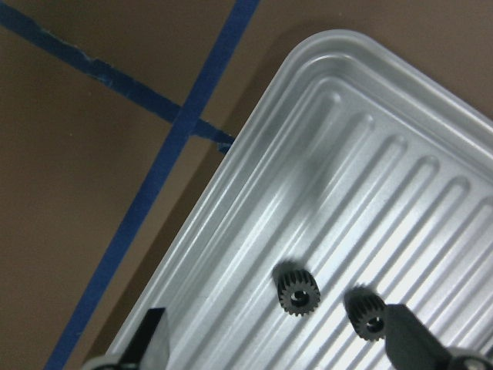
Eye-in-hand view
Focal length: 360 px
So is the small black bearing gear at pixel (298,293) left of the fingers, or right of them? right
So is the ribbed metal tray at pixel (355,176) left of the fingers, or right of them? right
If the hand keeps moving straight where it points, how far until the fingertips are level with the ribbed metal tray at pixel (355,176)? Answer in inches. about 1.1 inches
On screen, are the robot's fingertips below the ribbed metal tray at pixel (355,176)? yes
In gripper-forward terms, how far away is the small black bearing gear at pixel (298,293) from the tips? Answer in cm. about 2.9 centimeters
